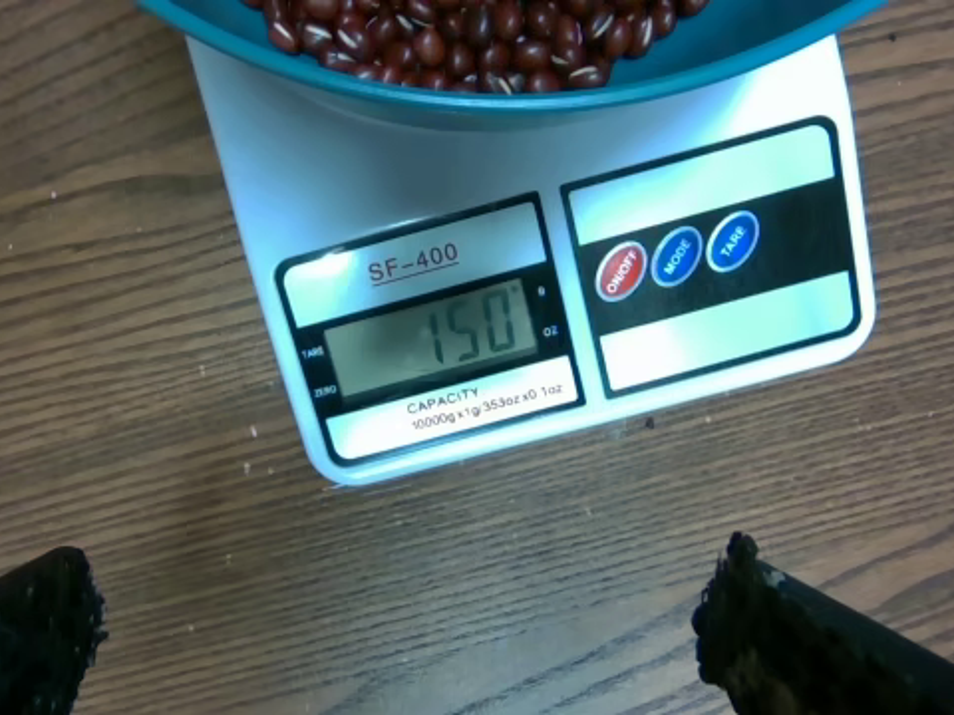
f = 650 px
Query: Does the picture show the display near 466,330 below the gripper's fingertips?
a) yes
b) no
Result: b) no
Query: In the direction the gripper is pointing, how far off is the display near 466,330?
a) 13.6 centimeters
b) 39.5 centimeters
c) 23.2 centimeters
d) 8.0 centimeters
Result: d) 8.0 centimeters
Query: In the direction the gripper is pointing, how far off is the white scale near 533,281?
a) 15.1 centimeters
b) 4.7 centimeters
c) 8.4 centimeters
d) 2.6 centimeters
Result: c) 8.4 centimeters
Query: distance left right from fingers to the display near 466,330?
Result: 1.4 centimeters to the right
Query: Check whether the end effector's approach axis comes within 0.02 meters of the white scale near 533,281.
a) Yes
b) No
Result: b) No
